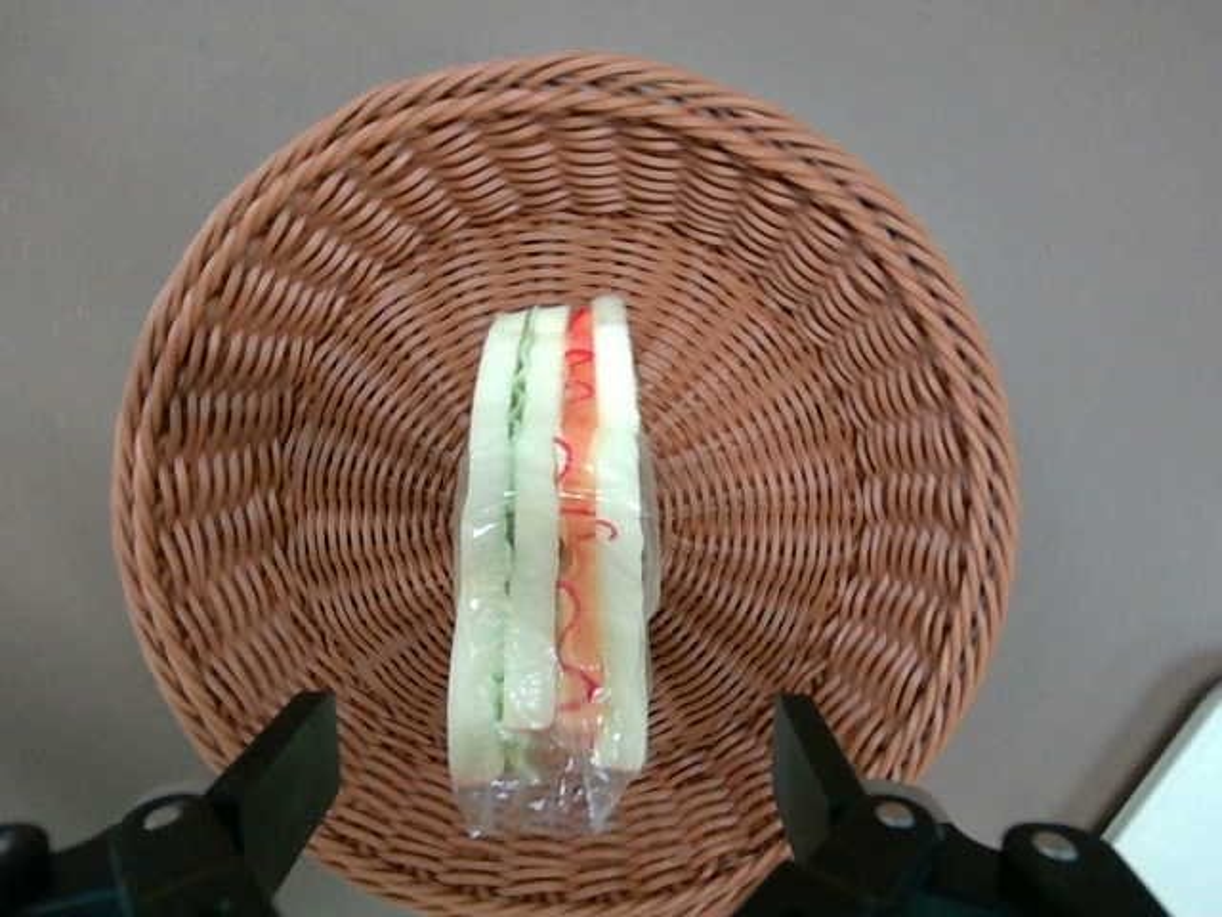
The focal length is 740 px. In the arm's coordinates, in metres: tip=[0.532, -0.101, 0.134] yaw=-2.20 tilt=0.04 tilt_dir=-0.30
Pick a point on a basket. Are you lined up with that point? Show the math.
Basket: pixel (230, 344)
Going straight down, the gripper lands at: (566, 677)
Gap right in the picture ~ -0.116 m
Gap up in the picture ~ 0.083 m
Picture right, in the arm's axes = (cos(yaw), sin(yaw)) = (cos(-2.20), sin(-2.20)) = (-0.589, -0.808)
Picture up, in the arm's axes = (-sin(yaw), cos(yaw)) = (0.808, -0.589)
Move = gap right * picture right + gap up * picture up = -0.116 * (-0.589, -0.808) + 0.083 * (0.808, -0.589) = (0.135, 0.045) m
Goal = tip + move = (0.532, -0.101) + (0.135, 0.045) = (0.667, -0.056) m
Distance to move = sqrt(0.135**2 + 0.045**2) = 0.142 m
Lined up (within 0.02 m)? 0.142 >= 0.02, so no
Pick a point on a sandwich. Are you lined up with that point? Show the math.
Sandwich: pixel (552, 572)
Going straight down, the gripper lands at: (566, 677)
Gap right in the picture ~ -0.004 m
Gap up in the picture ~ 0.021 m
Picture right, in the arm's axes = (cos(yaw), sin(yaw)) = (cos(-2.20), sin(-2.20)) = (-0.589, -0.808)
Picture up, in the arm's axes = (-sin(yaw), cos(yaw)) = (0.808, -0.589)
Move = gap right * picture right + gap up * picture up = -0.004 * (-0.589, -0.808) + 0.021 * (0.808, -0.589) = (0.019, -0.009) m
Goal = tip + move = (0.532, -0.101) + (0.019, -0.009) = (0.551, -0.110) m
Distance to move = sqrt(0.019**2 + (-0.009)**2) = 0.021 m
Lined up (within 0.02 m)? 0.021 >= 0.02, so no
